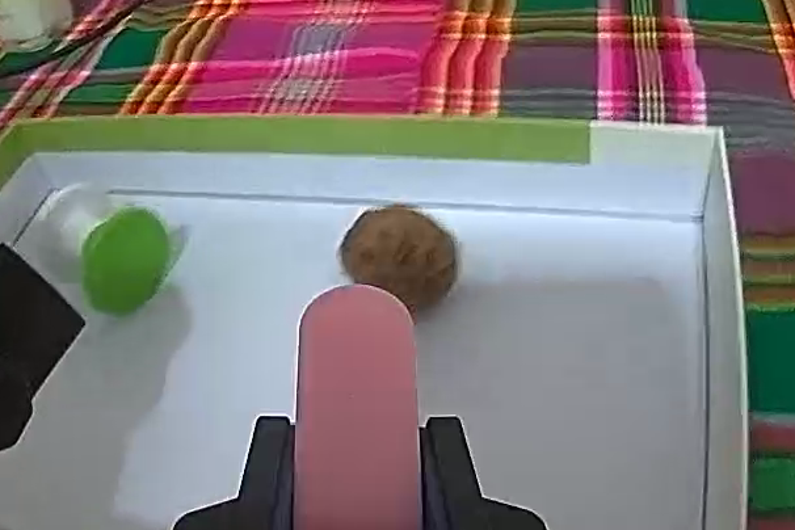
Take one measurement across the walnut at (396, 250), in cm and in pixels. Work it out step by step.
Actual size: about 3.2 cm
Opposite edges: (350, 226), (456, 282)
Size in pixels = sqrt((456 - 350)^2 + (282 - 226)^2) = 120 px
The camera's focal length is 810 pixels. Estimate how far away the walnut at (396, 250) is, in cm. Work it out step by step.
Depth = focal length * actual size / size in pixels = 810 * 3.2 / 120 = 21.6 cm
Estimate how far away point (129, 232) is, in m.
0.24
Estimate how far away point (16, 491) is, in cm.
20.7
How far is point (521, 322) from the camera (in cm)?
21.5
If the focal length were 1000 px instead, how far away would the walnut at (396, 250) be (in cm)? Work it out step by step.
Depth = focal length * actual size / size in pixels = 1000 * 3.2 / 120 = 26.7 cm
